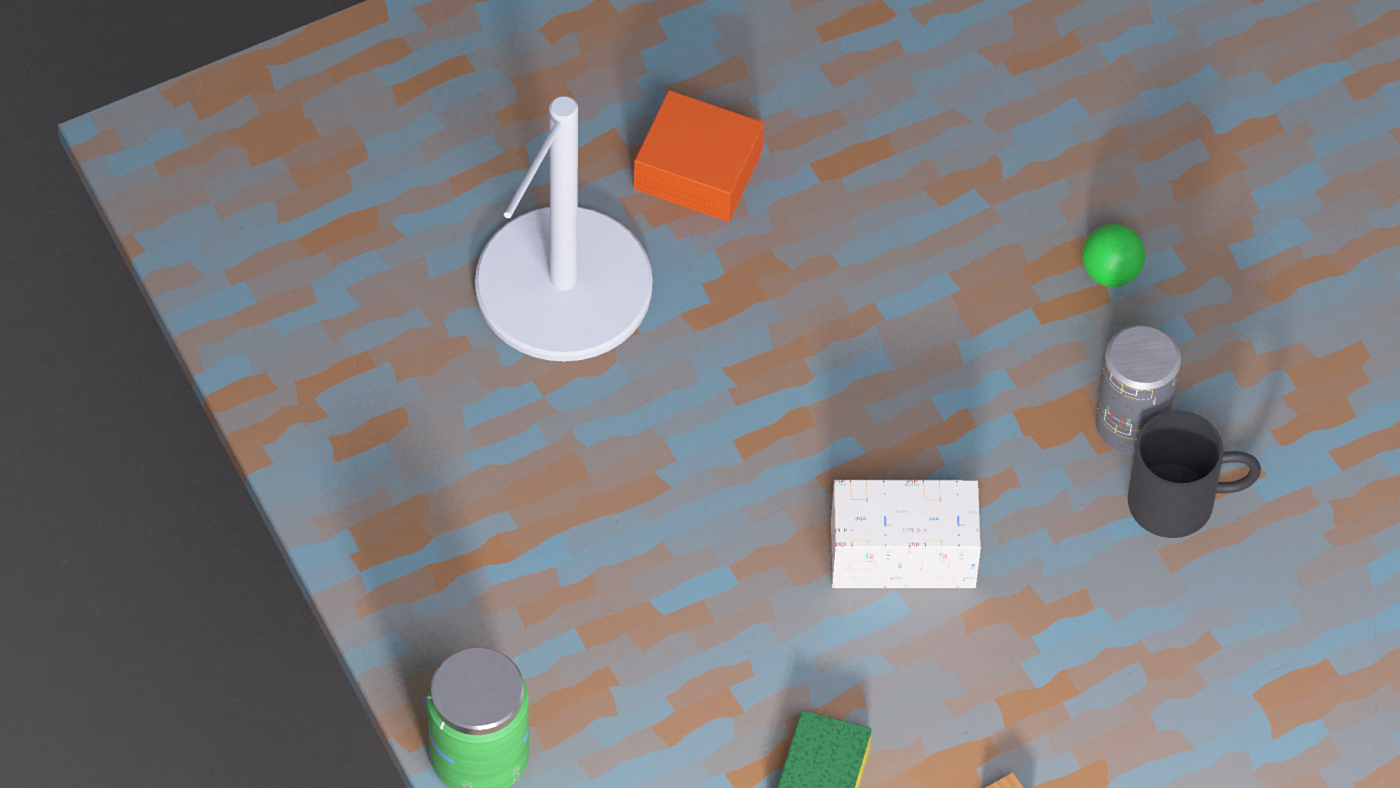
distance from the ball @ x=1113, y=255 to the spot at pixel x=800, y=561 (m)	0.4
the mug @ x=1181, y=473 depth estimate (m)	5.2
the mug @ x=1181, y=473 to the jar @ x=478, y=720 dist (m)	0.7
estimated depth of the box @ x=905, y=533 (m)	5.1
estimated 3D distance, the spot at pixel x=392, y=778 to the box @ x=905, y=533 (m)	1.1
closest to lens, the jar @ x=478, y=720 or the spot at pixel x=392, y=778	jar @ x=478, y=720
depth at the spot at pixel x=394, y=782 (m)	6.1
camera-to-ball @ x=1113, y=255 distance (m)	5.3
